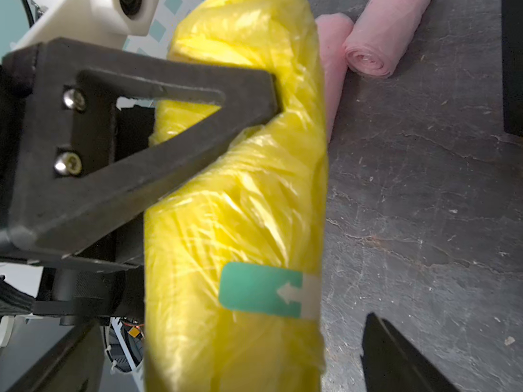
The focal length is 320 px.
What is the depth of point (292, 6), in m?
0.104
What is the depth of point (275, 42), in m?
0.100
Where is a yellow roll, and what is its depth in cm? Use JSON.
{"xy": [232, 364], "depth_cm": 7.4}
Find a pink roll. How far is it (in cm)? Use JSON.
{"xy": [375, 44], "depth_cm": 31.2}
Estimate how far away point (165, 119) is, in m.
0.109
